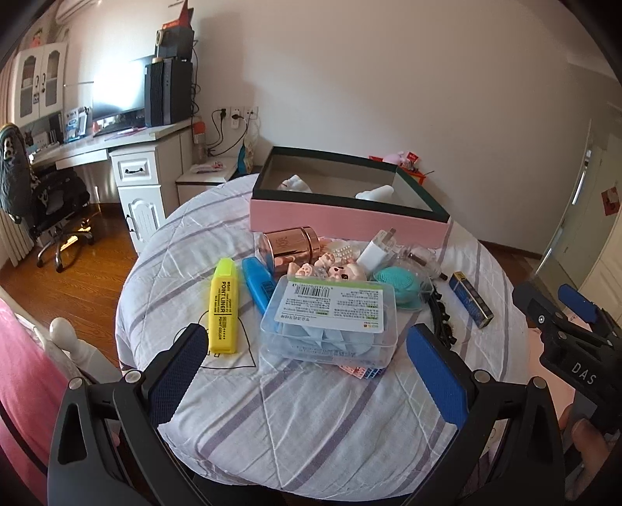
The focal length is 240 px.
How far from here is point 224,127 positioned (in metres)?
1.25

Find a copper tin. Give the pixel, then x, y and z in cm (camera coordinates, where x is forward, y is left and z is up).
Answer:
(290,247), at (23.1, 1.4, 0.8)

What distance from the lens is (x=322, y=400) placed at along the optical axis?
14.8 cm

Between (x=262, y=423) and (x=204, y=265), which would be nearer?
(x=262, y=423)

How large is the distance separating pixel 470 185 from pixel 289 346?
199.9 centimetres

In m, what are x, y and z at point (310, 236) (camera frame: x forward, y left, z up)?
(0.243, -0.006, 0.020)

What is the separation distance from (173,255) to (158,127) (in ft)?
3.58

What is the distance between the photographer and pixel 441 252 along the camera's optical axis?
326mm

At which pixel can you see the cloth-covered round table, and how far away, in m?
(303,420), 0.134 m

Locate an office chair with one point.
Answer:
[51, 202]

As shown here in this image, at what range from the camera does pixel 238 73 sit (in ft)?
3.49

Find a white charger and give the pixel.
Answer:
(375, 249)

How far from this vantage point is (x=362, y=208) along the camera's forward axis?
29.2cm

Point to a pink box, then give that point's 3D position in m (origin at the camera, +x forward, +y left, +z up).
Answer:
(342,218), at (0.300, -0.048, 0.048)

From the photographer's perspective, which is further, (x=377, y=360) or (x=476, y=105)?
(x=476, y=105)

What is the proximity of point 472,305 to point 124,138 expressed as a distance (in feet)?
4.34

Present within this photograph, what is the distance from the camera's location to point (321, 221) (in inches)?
11.89

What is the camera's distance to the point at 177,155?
1.05 meters

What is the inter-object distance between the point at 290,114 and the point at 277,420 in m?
1.47

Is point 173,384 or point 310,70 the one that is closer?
point 173,384

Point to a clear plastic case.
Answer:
(331, 319)

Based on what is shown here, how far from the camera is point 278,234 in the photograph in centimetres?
23.6

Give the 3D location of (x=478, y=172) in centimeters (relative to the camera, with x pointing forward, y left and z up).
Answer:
(144.3, -136.5, 65.8)
